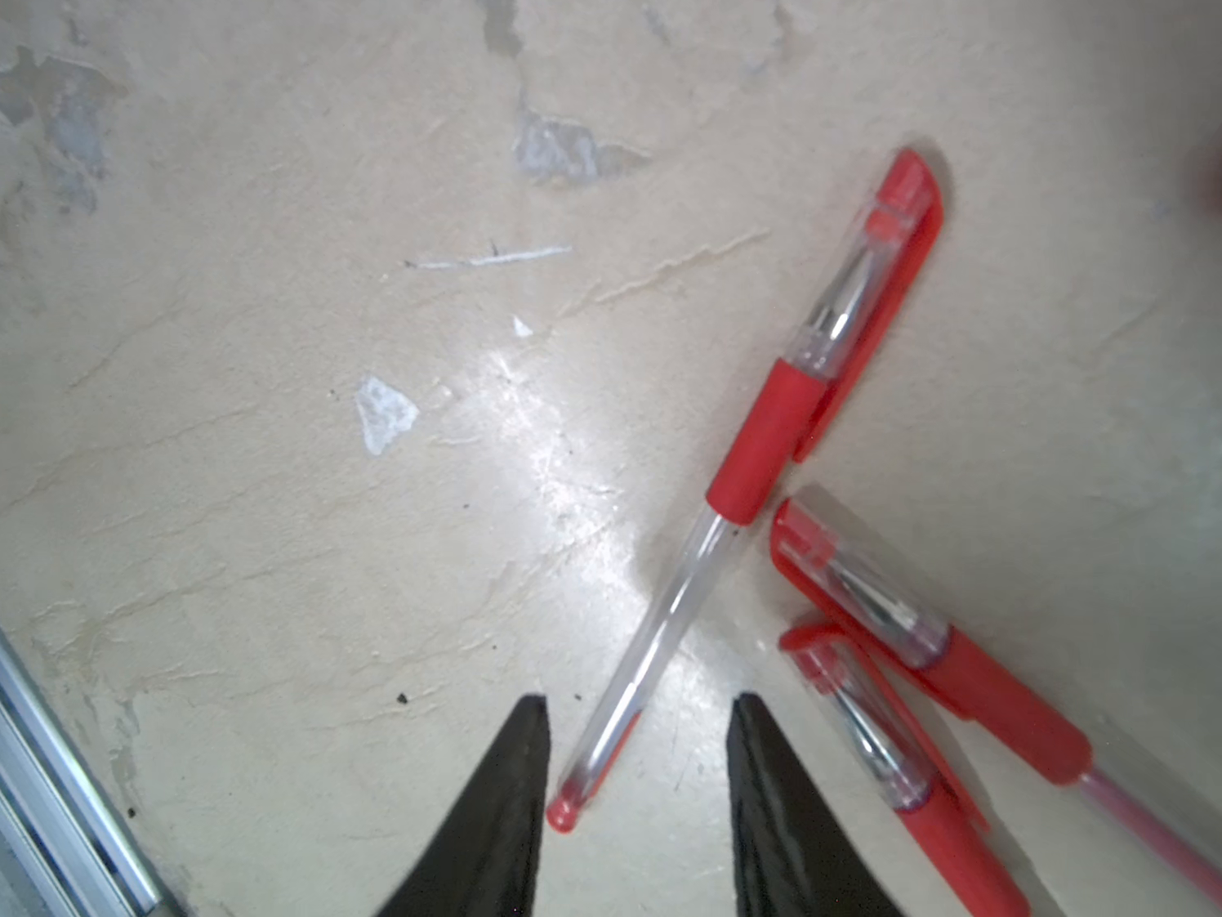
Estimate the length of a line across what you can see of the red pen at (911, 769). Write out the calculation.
Physical size: about 1.3 cm
Edges: (879, 792), (935, 753)
Size in the image = sqrt((935 - 879)^2 + (792 - 753)^2) = 68 px
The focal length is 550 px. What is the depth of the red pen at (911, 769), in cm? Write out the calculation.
Distance from the camera = focal length * physical size / size in the image = 550 * 1.3 / 68 = 10.5 cm
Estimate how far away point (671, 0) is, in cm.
10.2
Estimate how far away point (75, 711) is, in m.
0.18
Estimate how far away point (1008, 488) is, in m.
0.10
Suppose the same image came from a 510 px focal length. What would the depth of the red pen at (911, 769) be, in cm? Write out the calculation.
Distance from the camera = focal length * physical size / size in the image = 510 * 1.3 / 68 = 9.8 cm
